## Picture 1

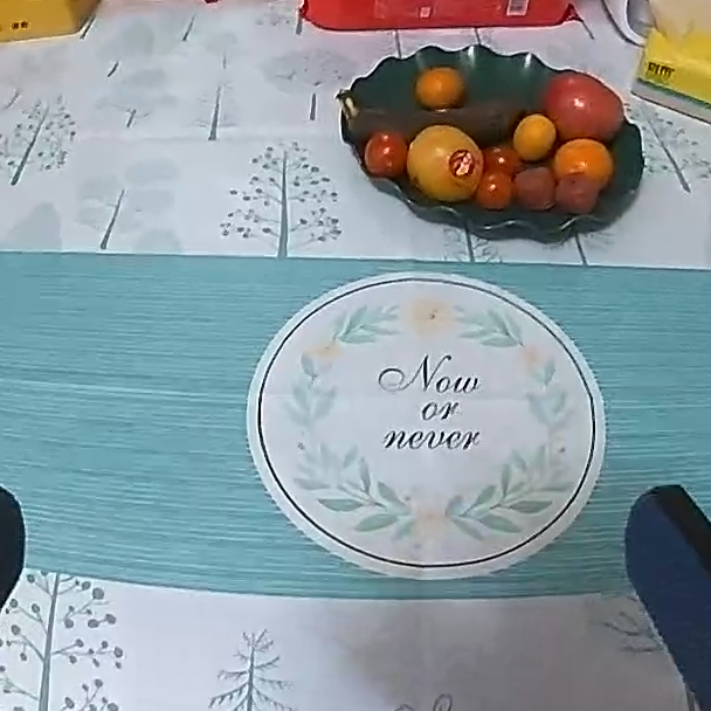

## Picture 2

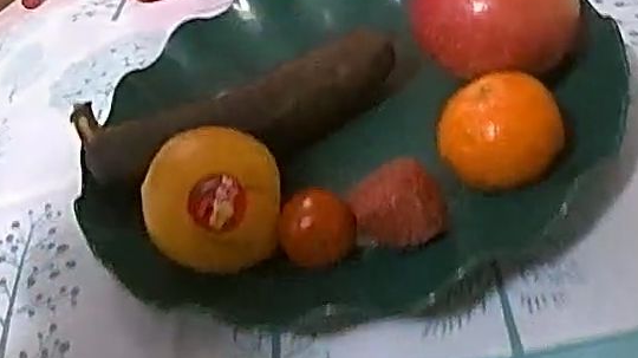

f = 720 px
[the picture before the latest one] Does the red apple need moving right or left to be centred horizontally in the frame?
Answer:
Left
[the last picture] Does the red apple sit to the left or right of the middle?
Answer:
Right
